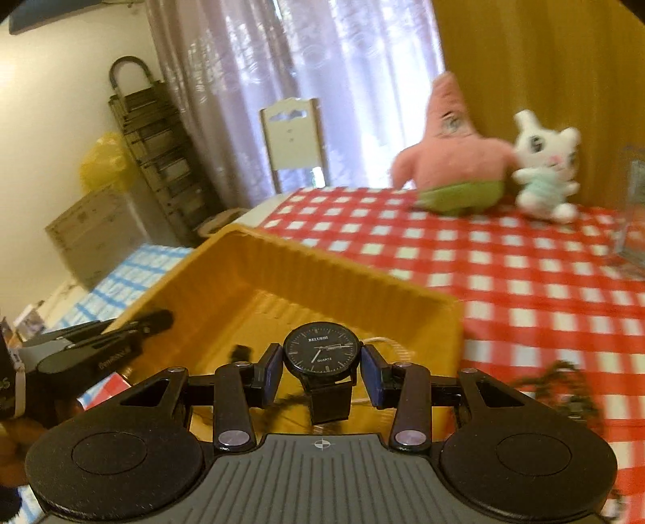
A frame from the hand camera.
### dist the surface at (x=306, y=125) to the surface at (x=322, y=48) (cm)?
42.7 centimeters

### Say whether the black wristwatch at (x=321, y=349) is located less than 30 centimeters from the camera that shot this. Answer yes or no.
Yes

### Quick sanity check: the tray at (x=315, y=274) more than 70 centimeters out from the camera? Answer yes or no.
No

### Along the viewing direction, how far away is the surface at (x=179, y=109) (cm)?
179.4 centimeters

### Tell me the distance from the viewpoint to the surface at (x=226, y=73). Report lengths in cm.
142.3 centimeters

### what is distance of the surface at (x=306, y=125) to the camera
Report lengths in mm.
1387 millimeters

